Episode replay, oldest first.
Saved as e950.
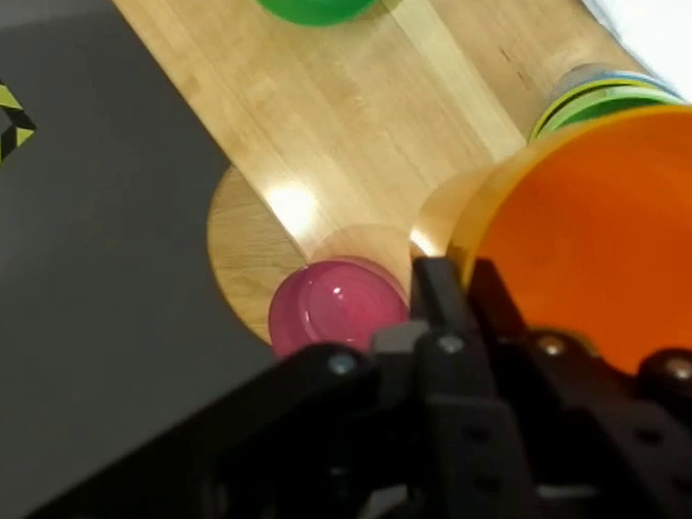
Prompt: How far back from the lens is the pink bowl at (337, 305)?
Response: It's about 64 cm away.

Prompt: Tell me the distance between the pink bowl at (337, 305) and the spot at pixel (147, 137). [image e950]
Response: Just about 127 cm.

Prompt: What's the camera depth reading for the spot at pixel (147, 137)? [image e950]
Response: It's about 177 cm away.

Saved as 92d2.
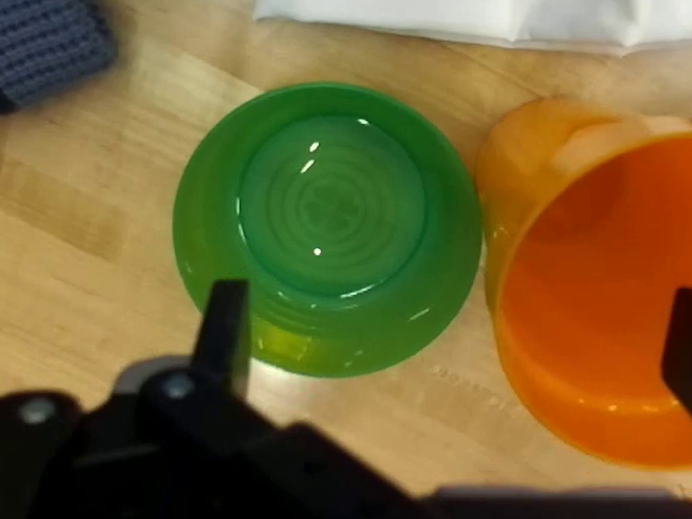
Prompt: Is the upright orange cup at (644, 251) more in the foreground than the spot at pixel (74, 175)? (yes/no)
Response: Yes

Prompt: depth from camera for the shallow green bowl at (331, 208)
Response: The camera is 34 cm from the shallow green bowl at (331, 208).

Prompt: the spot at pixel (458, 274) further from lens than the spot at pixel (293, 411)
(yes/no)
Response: No

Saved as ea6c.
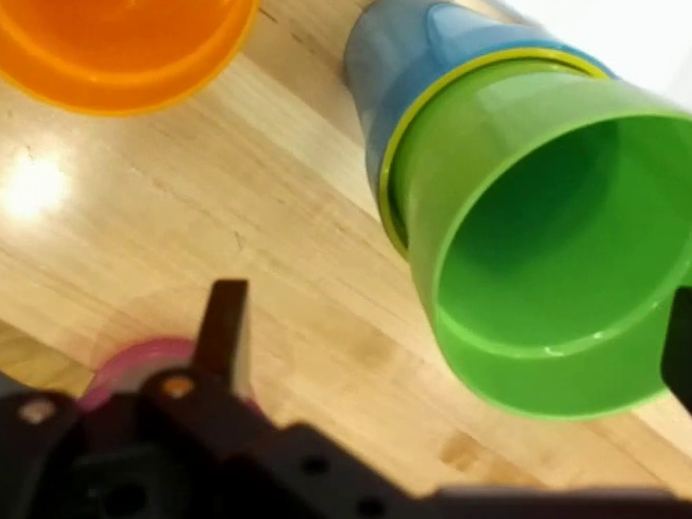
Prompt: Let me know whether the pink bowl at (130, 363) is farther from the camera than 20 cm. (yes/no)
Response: Yes

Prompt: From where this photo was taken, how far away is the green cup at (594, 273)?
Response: Close to 26 cm.

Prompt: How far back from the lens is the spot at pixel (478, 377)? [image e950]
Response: Somewhere near 12 cm.

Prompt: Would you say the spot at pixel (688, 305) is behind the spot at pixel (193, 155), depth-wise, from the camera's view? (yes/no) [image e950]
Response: No

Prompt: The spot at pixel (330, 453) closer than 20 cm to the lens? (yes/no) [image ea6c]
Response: Yes

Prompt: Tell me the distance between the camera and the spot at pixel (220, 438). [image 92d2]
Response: Maybe 10 cm.

